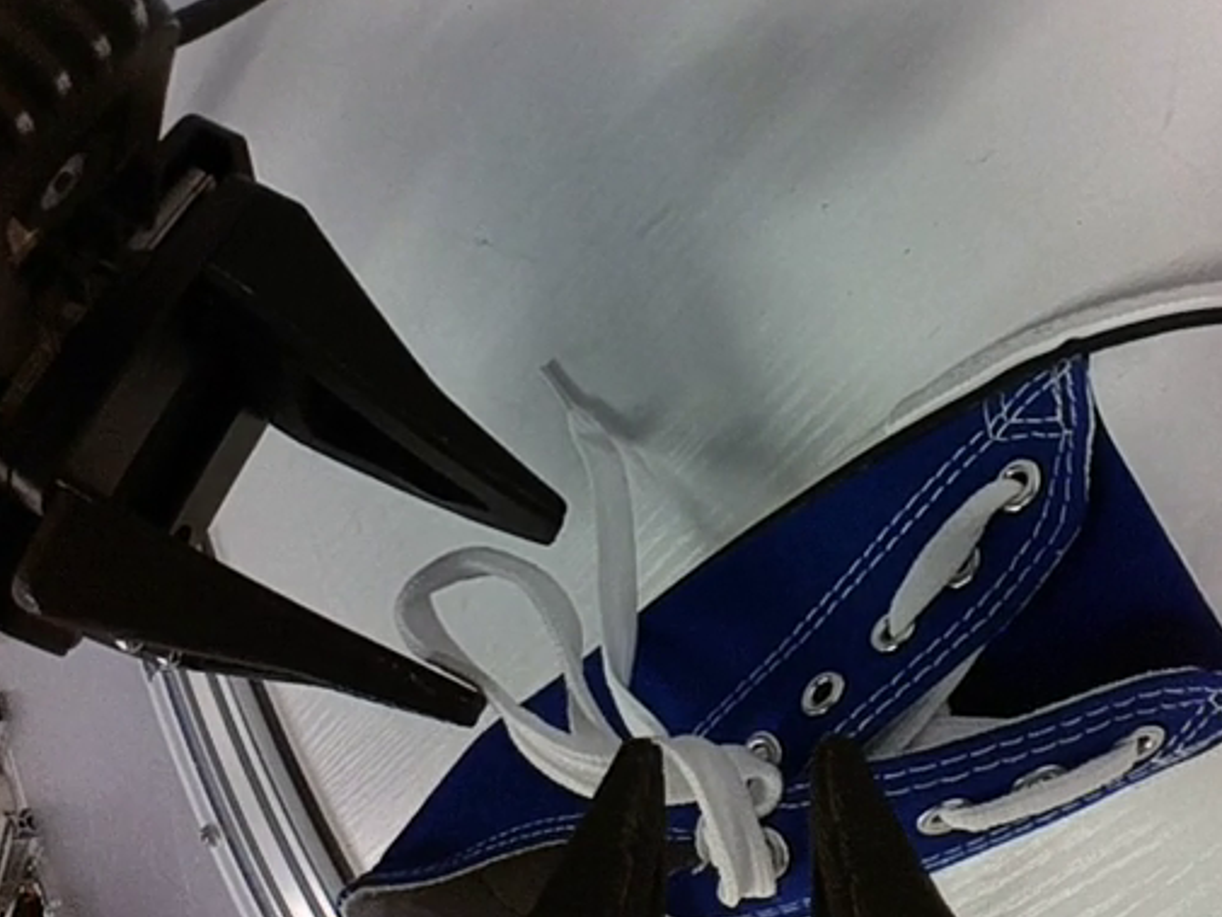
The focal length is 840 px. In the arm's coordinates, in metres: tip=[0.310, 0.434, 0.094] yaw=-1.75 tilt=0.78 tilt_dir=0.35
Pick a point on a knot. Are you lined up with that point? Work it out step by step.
Knot: pixel (746, 828)
Spot straight below the gripper: (873, 687)
Error right in the picture ≈ -0.014 m
Error up in the picture ≈ -0.022 m
Picture right, in the arm's axes = (cos(yaw), sin(yaw)) = (cos(-1.75), sin(-1.75)) = (-0.178, -0.984)
Picture up, in the arm's axes = (-sin(yaw), cos(yaw)) = (0.984, -0.178)
Move = error right * picture right + error up * picture up = -0.014 * (-0.178, -0.984) + (-0.022) * (0.984, -0.178) = (-0.019, 0.018) m
Goal = tip + move = (0.310, 0.434) + (-0.019, 0.018) = (0.291, 0.452) m
Distance to move = sqrt((-0.019)^2 + 0.018^2) = 0.026 m
Lined up (within 0.02 m)? 0.026 >= 0.02, so no
